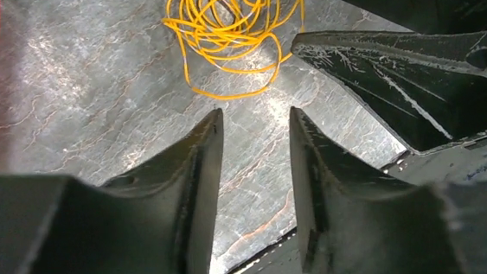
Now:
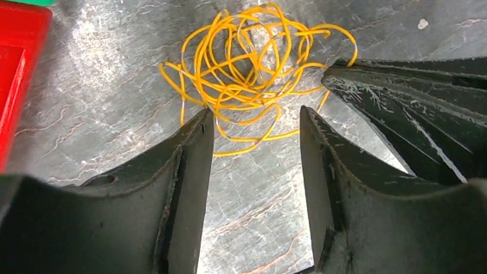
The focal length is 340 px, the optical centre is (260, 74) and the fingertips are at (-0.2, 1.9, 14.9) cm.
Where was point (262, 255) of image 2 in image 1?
[261, 213]
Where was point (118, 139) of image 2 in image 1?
[94, 121]
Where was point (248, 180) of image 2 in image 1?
[230, 140]
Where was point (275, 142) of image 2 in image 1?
[248, 98]
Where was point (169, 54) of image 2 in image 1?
[126, 28]
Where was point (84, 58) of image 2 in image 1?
[44, 46]
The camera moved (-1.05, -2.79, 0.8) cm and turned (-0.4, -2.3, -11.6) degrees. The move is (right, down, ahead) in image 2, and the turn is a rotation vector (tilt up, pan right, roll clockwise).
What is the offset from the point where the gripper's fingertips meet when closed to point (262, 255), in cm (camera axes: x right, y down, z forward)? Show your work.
In image 1: (261, 213)
Lens distortion: small
Corrected for the turn = (261, 213) rotated by (0.4, 2.3, 11.6) degrees = (247, 209)
Parallax in y = 209 - 255 = -46 px
Pixels from centre = 209 - 74 = 135 px
Depth = (focal length * move down - pixels from centre * move ahead) / parallax = (340 * (-2.79) - 135 * 0.8) / (-46) = (-948.6 - 108) / (-46) = -1056.6 / (-46) = 23.0 cm
Right of the camera ~ 0.1 cm
Down from the camera ~ 12.4 cm
From the fingertips = (right, down, depth) - fingertips = (0.1, 12.4, 23.0) - (-0.2, 1.9, 14.9) = (0.3, 10.5, 8.1) cm
Between the fingers? no
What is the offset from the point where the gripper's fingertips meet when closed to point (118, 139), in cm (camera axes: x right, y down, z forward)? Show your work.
In image 1: (94, 121)
Lens distortion: small
Corrected for the turn = (94, 121) rotated by (0.4, 2.3, 11.6) degrees = (105, 85)
Parallax in y = 85 - 139 = -54 px
Pixels from centre = 85 - 74 = 11 px
Depth = (focal length * move down - pixels from centre * move ahead) / parallax = (340 * (-2.79) - 11 * 0.8) / (-54) = (-948.6 - 8.8) / (-54) = -957.4 / (-54) = 17.7 cm
Right of the camera = (x - centre x) * depth / focal length = (118 - 260) * 17.7 / 340 = -7.4 cm
Down from the camera = (y - centre y) * depth / focal length = (139 - 74) * 17.7 / 340 = 3.4 cm
From the fingertips = (right, down, depth) - fingertips = (-7.4, 3.4, 17.7) - (-0.2, 1.9, 14.9) = (-7.2, 1.5, 2.8) cm
Between the fingers? no
